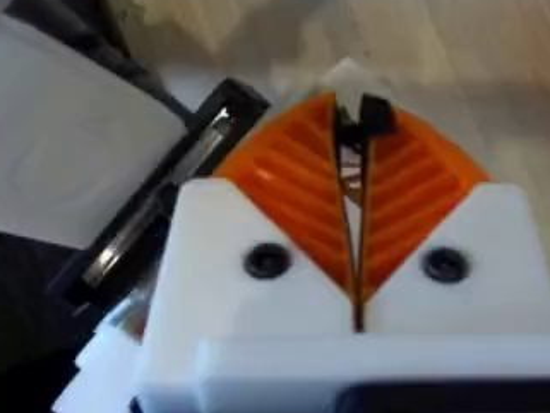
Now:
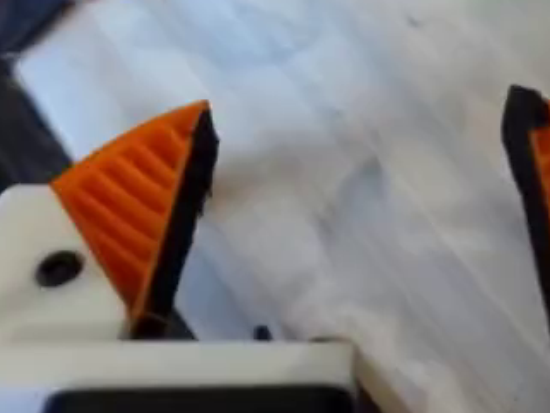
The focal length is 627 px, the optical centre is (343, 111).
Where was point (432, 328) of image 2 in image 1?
out of view
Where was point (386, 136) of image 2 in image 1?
hidden
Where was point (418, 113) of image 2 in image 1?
hidden
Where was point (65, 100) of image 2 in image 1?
hidden
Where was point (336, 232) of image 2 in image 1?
out of view
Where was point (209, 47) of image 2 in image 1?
hidden
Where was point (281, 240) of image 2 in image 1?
out of view
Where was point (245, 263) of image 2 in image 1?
out of view
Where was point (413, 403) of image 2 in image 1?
out of view
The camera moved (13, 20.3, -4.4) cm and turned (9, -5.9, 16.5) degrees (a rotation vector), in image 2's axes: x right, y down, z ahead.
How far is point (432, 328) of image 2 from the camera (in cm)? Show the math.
Match in image 1: out of view, so can't triangulate
Depth by eye ≈ 39.0 cm
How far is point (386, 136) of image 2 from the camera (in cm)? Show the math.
Match in image 1: hidden, so can't triangulate
Depth by eye ≈ 41.2 cm
